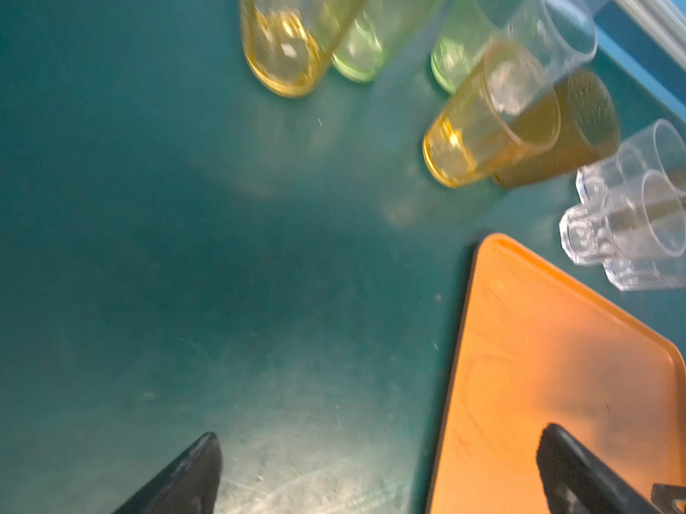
Along the gripper's pointing direction, would the orange tray near x=557, y=358 lie beyond a 290 millimeters advance?
a) No
b) Yes
a
Can you see if the orange tray near x=557, y=358 is left of the fingertips?
a) No
b) Yes
a
